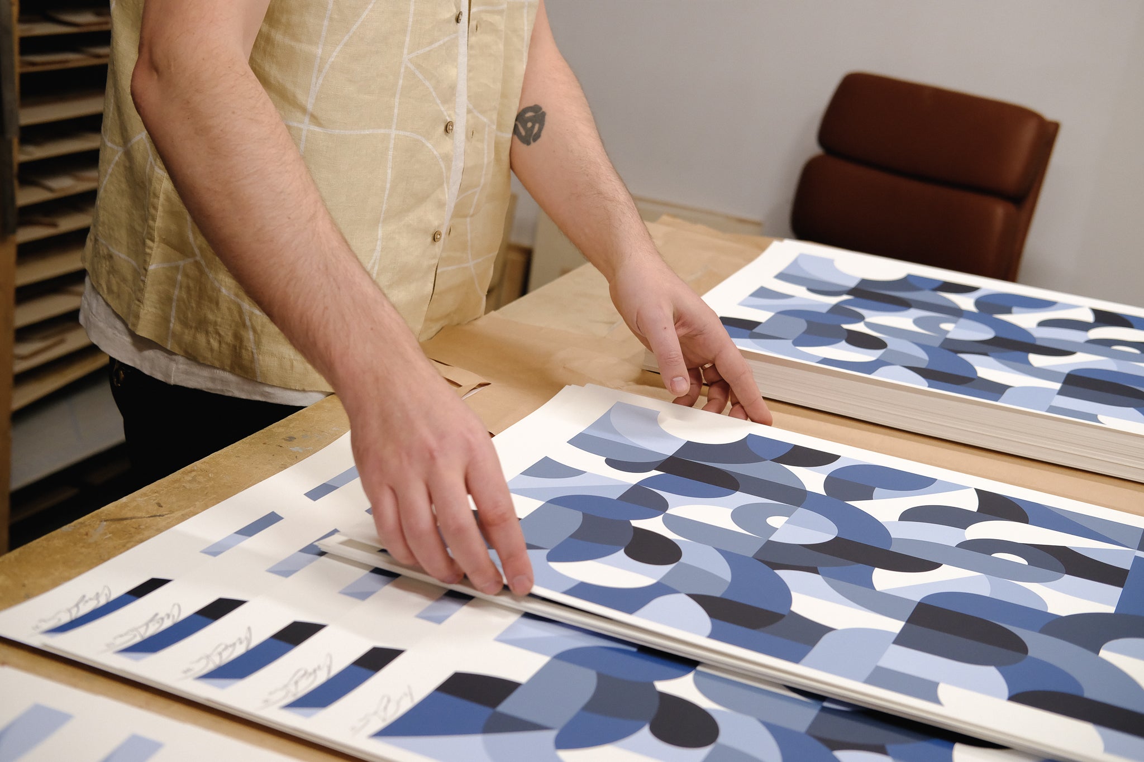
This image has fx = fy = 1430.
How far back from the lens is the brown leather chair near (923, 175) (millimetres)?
2792 millimetres
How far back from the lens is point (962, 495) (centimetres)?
126.9 centimetres
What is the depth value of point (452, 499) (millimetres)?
1057 millimetres
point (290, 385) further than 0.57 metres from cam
yes
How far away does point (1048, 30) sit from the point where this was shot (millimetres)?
2912 millimetres
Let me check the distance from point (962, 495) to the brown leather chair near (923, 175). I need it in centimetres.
164.0 centimetres
